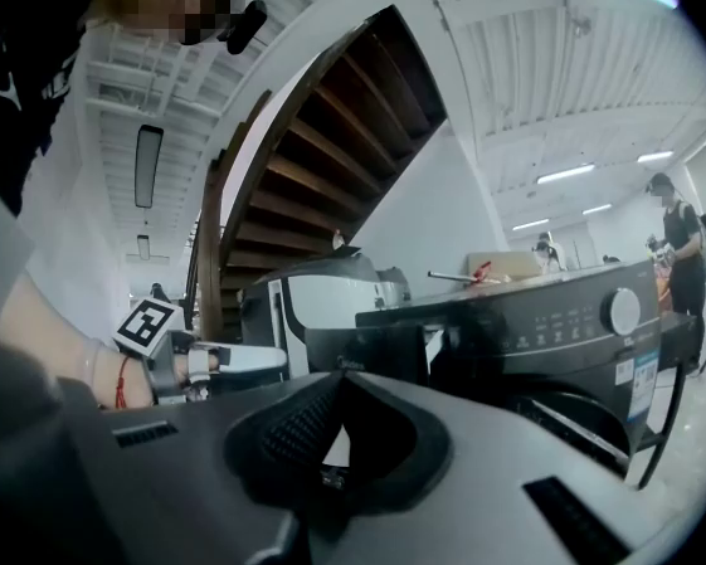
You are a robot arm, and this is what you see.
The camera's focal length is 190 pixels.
- the spot at (225, 244) camera distance: 1.293 m
- estimated depth of the spot at (511, 297): 0.240 m
- real distance the spot at (225, 244) to the spot at (316, 130): 1.109 m
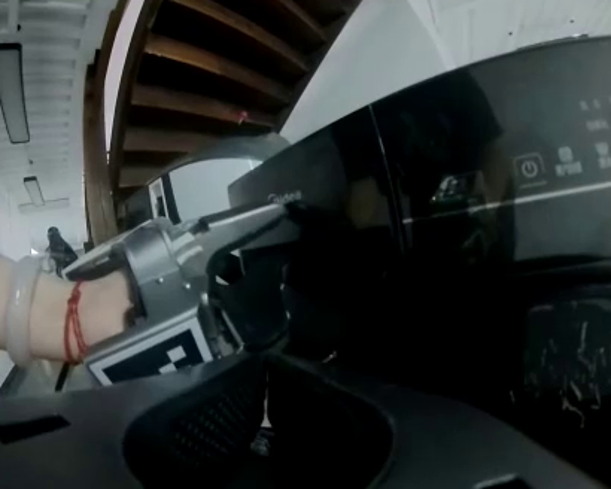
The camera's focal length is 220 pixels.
- the spot at (367, 61) camera distance: 1.393 m
- estimated depth of the spot at (237, 120): 1.462 m
- real distance the spot at (279, 276) to the spot at (237, 120): 1.646 m
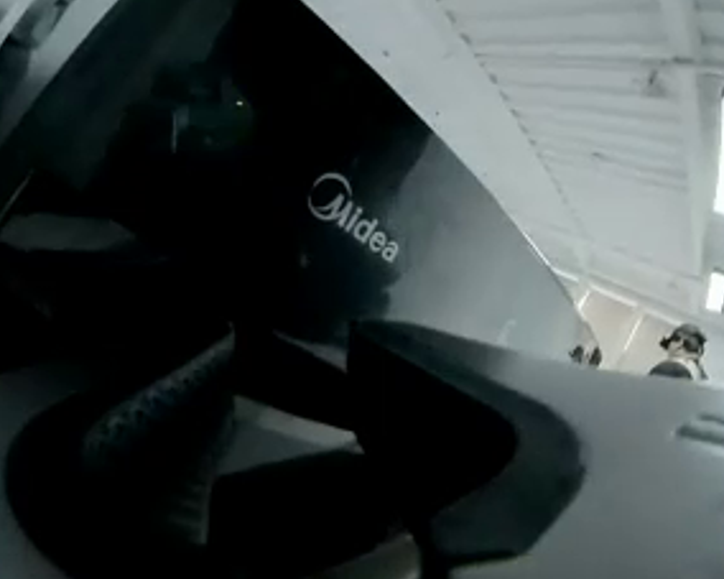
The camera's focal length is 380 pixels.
- the spot at (449, 8) camera distance: 2.434 m
- estimated depth of the spot at (574, 19): 1.928 m
- real distance the spot at (449, 8) to the spot at (630, 167): 2.240 m
